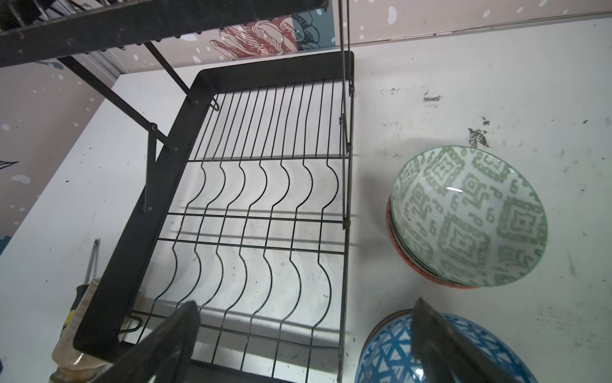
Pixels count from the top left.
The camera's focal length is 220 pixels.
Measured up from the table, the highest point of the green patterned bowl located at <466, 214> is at eight centimetres.
